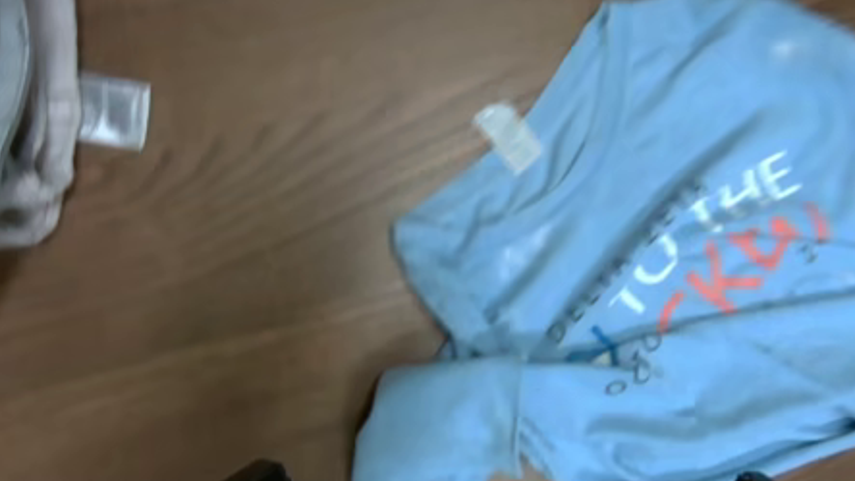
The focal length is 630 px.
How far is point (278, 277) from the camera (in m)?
0.396
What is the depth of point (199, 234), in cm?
38.6
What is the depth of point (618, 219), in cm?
44.3
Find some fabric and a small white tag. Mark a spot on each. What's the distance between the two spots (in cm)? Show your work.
Fabric: at (751, 288), depth ~ 46.6 cm
Small white tag: at (506, 132), depth ~ 42.6 cm
Difference across the image ~ 21.1 cm
Depth difference = 46.6 - 42.6 = 4.0 cm
Straight-line distance = sqrt(difference across the image**2 + depth difference**2) = sqrt(21.1**2 + 4.0**2) = 21.5 cm
